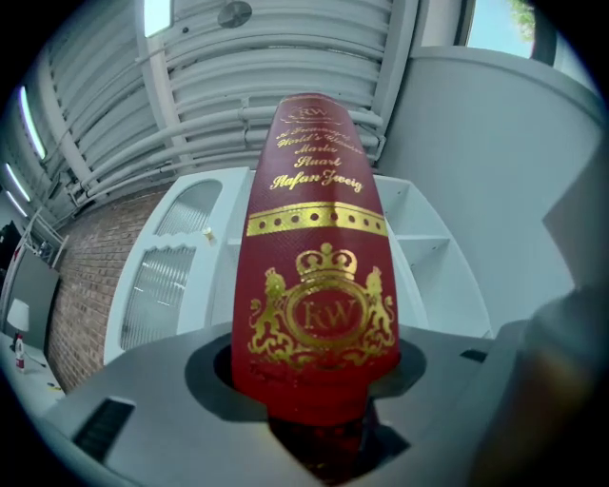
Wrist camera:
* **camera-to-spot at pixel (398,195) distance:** 57.6 centimetres
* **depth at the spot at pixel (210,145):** 80.5 centimetres
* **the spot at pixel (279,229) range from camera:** 6.3 centimetres
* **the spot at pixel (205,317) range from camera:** 19.0 centimetres
